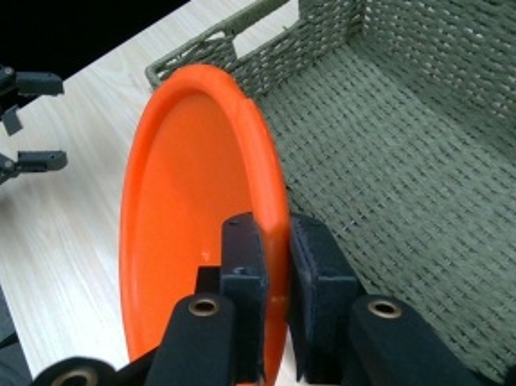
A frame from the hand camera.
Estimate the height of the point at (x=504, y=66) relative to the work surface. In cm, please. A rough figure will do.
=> 6 centimetres
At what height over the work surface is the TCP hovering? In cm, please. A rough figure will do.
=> 24 centimetres
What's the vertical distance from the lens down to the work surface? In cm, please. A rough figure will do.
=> 35 centimetres
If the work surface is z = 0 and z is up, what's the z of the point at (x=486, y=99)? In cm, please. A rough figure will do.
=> 2 centimetres
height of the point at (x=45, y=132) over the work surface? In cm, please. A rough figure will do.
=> 0 centimetres
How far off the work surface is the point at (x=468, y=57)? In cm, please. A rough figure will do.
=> 5 centimetres
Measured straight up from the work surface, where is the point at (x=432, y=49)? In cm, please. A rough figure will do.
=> 4 centimetres
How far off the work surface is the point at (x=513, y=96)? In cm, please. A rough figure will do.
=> 4 centimetres
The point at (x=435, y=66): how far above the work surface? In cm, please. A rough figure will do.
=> 2 centimetres
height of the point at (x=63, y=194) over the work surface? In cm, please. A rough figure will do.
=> 0 centimetres
